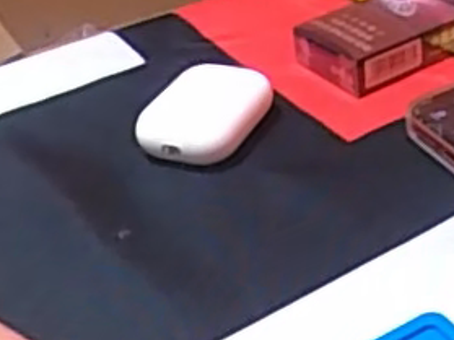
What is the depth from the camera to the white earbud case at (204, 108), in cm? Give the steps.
Edges: (139, 114), (268, 113)
Physical size across the line of sight ≈ 5.7 cm
Size in the image = √((268 − 139)² + (114 − 113)²) = 129 px
Focal length ≈ 990 px
Depth = focal length × physical size ÷ size in the image = 990 × 5.7 ÷ 129 = 43.7 cm
